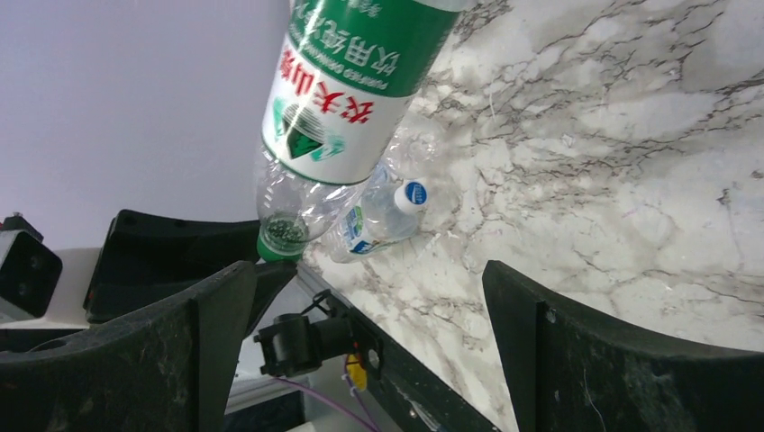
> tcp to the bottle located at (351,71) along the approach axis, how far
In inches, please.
2.2 in
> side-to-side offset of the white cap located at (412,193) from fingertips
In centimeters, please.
right by 3.6 cm
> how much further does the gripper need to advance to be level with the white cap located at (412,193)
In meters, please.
0.188 m
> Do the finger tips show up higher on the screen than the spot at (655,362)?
yes
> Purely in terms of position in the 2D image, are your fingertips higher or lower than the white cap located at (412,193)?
lower
